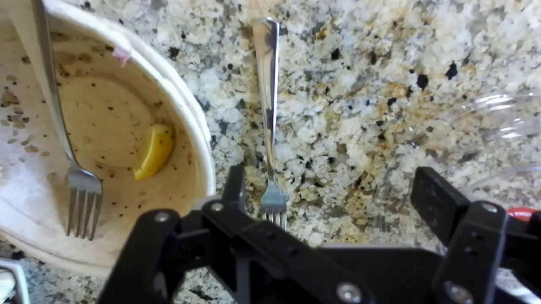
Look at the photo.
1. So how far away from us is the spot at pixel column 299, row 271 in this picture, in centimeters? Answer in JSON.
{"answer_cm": 7.5}
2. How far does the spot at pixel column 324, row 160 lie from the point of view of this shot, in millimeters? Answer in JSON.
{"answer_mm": 272}
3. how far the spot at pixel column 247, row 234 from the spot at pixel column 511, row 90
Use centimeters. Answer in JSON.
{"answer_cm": 25.3}
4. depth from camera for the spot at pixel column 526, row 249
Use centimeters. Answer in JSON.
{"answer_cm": 11.1}
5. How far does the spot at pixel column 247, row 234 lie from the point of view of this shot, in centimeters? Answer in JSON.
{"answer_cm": 9.1}
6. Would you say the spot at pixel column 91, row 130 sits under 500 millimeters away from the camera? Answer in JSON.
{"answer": true}
